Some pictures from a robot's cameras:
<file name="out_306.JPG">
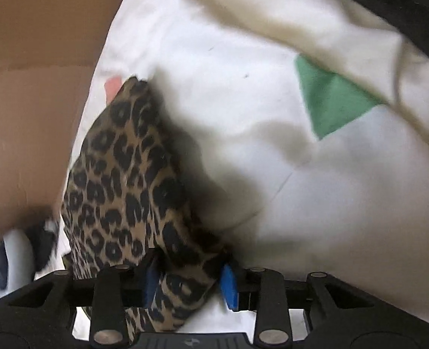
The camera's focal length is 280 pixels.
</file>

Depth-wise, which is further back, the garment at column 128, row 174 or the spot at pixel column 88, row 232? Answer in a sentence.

My answer is the spot at pixel column 88, row 232.

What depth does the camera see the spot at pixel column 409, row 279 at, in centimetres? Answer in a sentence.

Its depth is about 7.6 centimetres.

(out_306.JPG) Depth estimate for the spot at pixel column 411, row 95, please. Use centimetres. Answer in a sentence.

The spot at pixel column 411, row 95 sits about 7.7 centimetres away.

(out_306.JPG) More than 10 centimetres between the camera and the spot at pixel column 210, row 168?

yes

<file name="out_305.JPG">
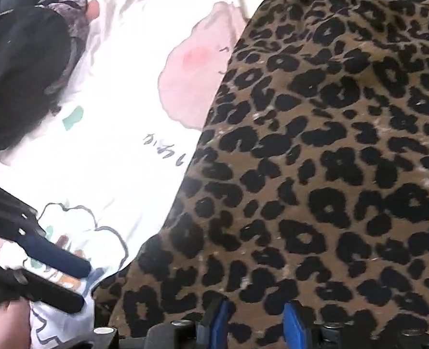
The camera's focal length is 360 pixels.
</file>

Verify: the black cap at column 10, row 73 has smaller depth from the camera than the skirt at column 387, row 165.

no

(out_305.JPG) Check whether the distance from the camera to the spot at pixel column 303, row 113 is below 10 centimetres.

no

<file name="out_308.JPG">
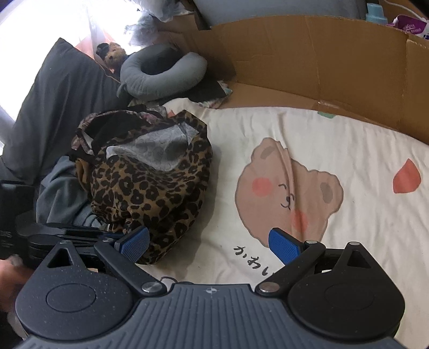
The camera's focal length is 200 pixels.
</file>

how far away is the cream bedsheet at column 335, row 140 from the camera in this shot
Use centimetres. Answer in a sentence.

It's about 31.6 centimetres away.

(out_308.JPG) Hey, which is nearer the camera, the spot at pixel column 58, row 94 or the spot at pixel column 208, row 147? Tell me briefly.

The spot at pixel column 208, row 147, it seems.

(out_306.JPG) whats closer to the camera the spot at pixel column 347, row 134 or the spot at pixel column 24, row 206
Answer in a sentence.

That would be the spot at pixel column 347, row 134.

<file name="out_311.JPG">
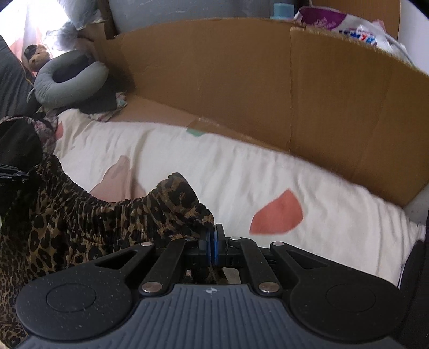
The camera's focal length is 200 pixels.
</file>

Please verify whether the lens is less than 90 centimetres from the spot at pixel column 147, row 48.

yes

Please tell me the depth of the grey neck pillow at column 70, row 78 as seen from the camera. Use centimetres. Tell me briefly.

Estimated at 44.3 centimetres.

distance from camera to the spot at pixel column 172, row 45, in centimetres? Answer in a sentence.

I'd say 32.2 centimetres.

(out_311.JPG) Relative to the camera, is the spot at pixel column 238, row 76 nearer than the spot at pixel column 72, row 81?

yes

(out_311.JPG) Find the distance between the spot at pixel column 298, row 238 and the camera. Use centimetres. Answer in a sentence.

It's roughly 21.8 centimetres from the lens.

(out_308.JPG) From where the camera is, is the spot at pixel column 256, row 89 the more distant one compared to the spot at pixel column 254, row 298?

yes

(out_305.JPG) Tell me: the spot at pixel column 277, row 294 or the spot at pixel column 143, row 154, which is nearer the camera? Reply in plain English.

The spot at pixel column 277, row 294, by the look of it.

